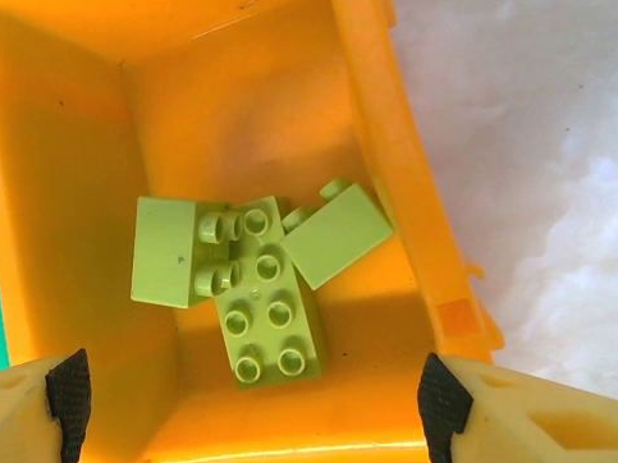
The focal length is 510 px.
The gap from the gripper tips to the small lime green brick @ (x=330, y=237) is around 7.0 centimetres.
